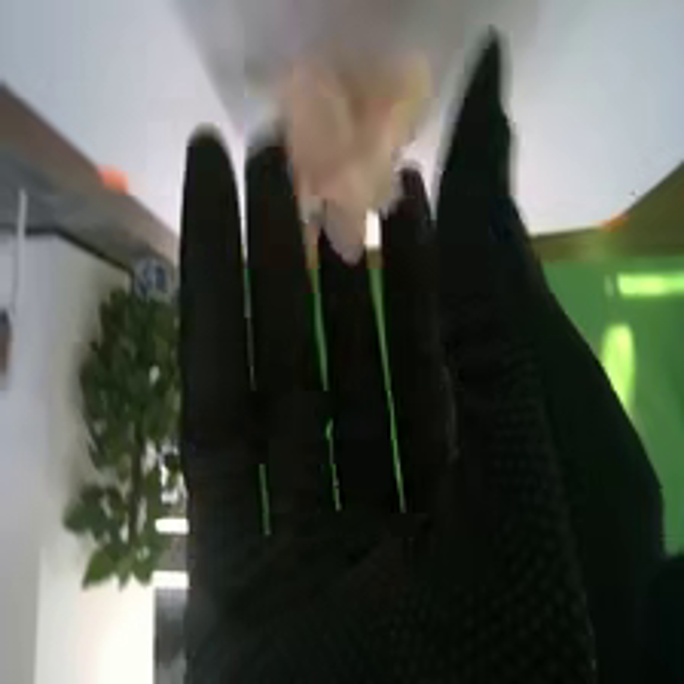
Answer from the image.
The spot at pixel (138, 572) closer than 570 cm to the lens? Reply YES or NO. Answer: YES
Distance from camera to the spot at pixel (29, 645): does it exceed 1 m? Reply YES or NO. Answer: YES
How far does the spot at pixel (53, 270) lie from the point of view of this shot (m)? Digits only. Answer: 2.297
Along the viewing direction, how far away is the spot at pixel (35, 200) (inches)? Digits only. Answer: 78.1
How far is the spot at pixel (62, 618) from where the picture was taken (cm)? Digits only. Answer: 220.3
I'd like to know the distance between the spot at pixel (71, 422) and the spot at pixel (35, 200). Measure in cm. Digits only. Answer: 84.2
